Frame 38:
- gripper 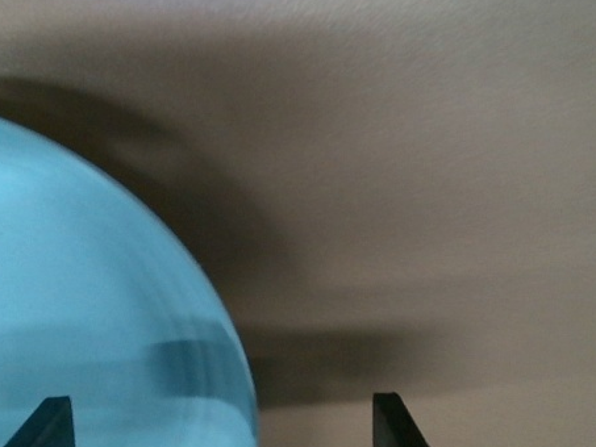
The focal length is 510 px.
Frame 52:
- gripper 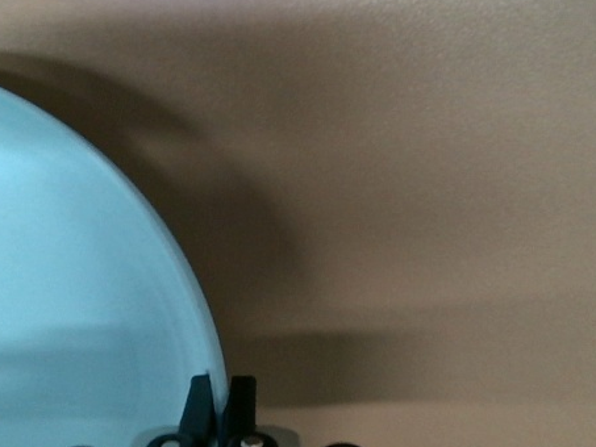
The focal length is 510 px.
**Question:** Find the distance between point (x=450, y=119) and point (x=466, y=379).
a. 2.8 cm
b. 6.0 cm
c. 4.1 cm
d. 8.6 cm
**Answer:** d.

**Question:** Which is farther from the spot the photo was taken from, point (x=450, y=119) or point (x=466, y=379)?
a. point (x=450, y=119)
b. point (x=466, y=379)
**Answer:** b.

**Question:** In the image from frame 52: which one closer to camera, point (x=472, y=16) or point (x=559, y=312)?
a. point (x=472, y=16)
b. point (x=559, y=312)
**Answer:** a.

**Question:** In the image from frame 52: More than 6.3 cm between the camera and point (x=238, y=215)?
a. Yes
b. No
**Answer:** a.

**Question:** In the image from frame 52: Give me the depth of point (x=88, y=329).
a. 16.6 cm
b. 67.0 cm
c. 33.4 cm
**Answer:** a.

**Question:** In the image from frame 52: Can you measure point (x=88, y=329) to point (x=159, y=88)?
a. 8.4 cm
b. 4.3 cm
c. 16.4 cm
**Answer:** a.

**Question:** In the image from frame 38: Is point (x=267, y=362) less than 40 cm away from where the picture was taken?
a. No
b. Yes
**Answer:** b.

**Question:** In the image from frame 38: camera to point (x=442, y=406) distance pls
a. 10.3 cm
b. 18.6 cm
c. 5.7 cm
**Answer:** b.

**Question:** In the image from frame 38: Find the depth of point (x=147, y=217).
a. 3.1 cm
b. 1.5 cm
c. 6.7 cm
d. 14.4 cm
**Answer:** d.

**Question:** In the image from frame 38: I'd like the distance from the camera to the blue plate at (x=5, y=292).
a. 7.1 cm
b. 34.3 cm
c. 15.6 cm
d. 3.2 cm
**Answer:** c.

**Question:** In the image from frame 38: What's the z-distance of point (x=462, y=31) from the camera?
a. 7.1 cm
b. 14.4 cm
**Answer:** b.

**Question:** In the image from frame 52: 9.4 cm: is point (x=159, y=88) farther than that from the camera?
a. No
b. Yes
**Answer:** b.

